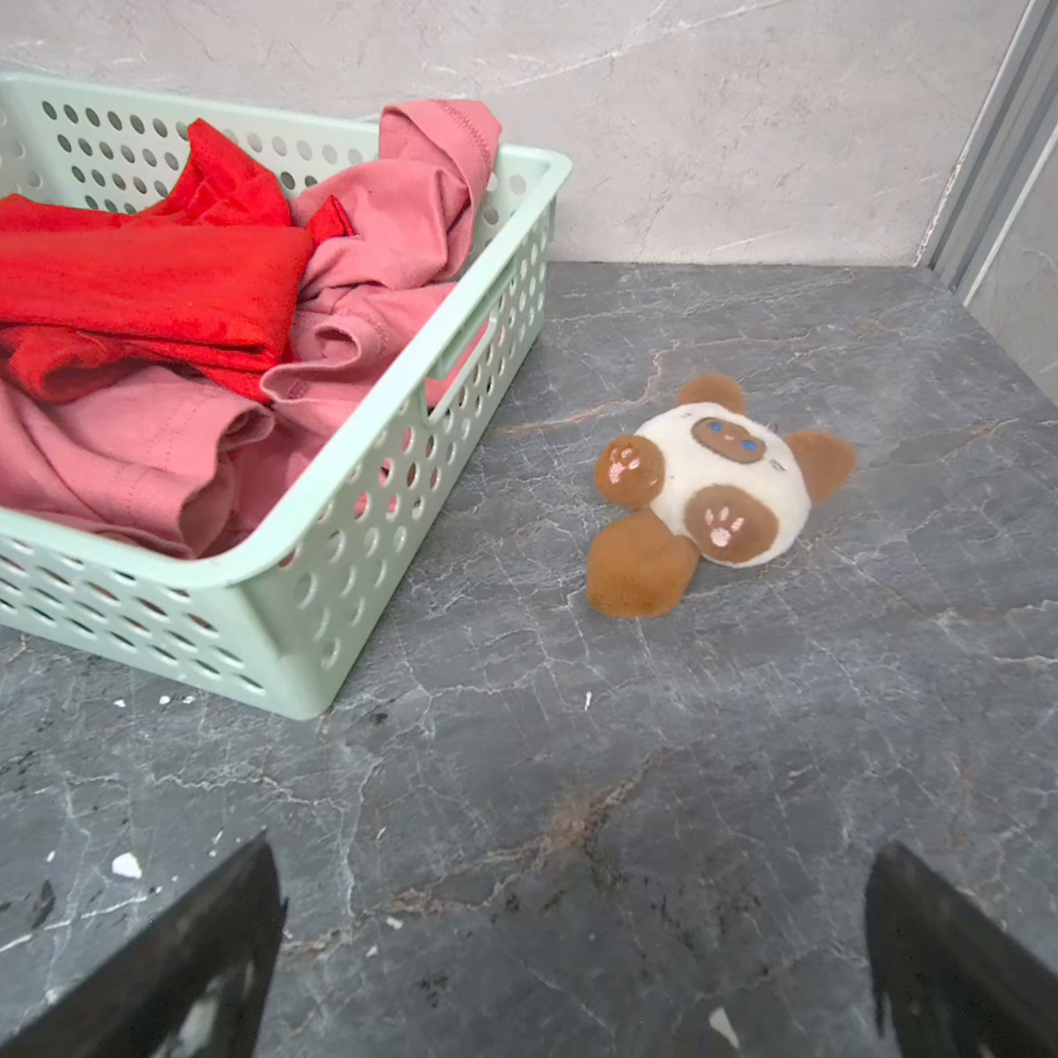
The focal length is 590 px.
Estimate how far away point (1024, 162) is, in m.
0.379
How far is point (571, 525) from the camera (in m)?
0.245
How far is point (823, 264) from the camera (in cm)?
44.5
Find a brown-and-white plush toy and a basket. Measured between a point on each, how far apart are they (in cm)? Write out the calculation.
Brown-and-white plush toy: pixel (722, 487), depth: about 21.1 cm
Basket: pixel (252, 622), depth: about 13.9 cm
Difference across the image: about 13.2 cm
Depth difference = 21.1 - 13.9 = 7.2 cm
Straight-line distance = sqrt(difference across the image^2 + depth difference^2) = sqrt(13.2^2 + 7.2^2) = 15.0 cm
